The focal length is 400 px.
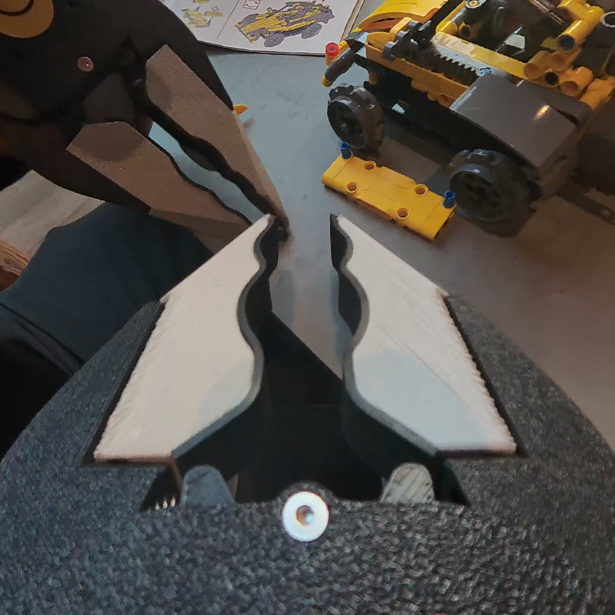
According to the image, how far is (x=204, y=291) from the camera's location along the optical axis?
3.87 inches

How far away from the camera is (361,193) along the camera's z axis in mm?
208

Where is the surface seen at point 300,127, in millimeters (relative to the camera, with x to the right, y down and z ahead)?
(-5, -117, 243)

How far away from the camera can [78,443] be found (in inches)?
2.65

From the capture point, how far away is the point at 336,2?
27.3 centimetres

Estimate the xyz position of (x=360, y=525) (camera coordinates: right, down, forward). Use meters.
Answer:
(0.007, 0.027, 0.055)

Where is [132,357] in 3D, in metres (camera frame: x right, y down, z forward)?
(-0.035, 0.009, 0.081)

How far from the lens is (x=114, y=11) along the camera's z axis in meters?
0.151

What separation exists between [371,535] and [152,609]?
0.026m

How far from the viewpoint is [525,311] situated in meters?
0.178

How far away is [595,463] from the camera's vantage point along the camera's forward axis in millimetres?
65

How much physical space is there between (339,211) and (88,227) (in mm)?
329

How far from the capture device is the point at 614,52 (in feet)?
0.453

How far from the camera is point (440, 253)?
0.195 metres

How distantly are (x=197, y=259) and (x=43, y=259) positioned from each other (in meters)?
0.175
